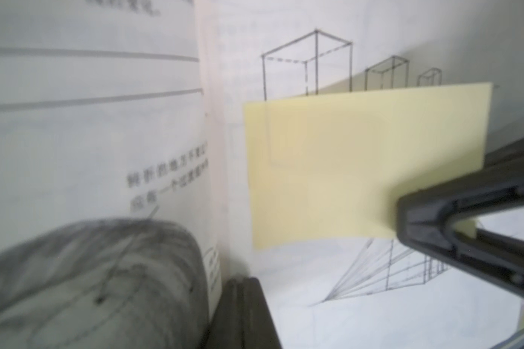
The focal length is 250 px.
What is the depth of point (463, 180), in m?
0.086
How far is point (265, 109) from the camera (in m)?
0.082
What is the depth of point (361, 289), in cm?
11.2
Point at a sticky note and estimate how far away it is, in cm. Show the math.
Position in the image: (354, 172)
Edge pixels: (248, 176), (483, 154)
Size in pixels = √((483 − 248)² + (176 − 154)²) = 236 px
True size ≈ 9.0 cm
Distance from the camera = focal length × true size / size in pixels = 250 × 9.0 / 236 = 9.5 cm
